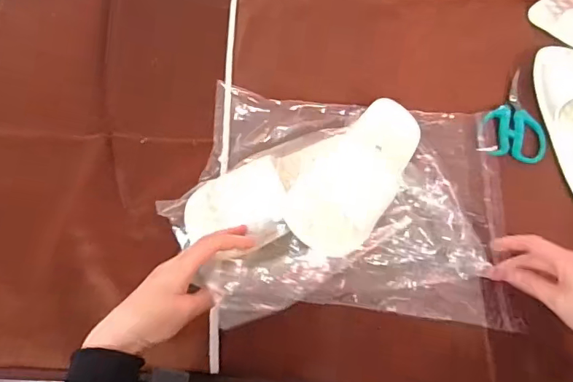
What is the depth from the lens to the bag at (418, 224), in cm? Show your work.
Edges: (156, 211), (502, 211)
True size parallel to the image plane ≈ 40.8 cm
Apparent size = 502 − 156 = 346 px
Focal length ≈ 470 px
Distance = focal length × true size / apparent size = 470 × 40.8 / 346 = 55.4 cm
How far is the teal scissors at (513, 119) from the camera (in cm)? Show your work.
Edges: (517, 71), (517, 162)
True size parallel to the image plane ≈ 12.6 cm
Apparent size = 162 − 71 = 91 px
Distance = focal length × true size / apparent size = 470 × 12.6 / 91 = 65.1 cm
